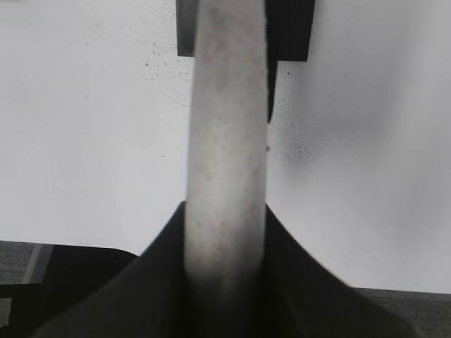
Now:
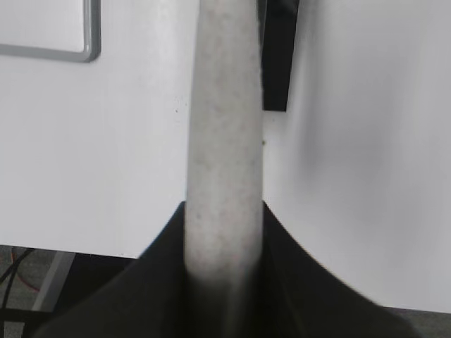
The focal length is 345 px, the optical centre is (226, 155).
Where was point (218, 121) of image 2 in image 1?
moved
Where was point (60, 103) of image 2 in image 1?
out of view
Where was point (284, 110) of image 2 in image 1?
[304, 59]
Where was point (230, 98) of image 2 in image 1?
moved
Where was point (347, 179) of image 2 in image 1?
[386, 152]
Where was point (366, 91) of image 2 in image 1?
[424, 28]
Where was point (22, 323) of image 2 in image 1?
[9, 298]
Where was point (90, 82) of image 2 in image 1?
[25, 25]
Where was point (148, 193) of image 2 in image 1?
[123, 174]
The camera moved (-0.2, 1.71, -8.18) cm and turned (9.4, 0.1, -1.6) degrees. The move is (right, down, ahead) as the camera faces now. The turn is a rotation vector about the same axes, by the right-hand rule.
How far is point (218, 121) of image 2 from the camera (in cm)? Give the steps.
Same point in image 1: it moved, so can't triangulate
Depth ≈ 7.5 cm
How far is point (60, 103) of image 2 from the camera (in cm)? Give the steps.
Same point in image 1: out of view, so can't triangulate
Depth ≈ 31.0 cm
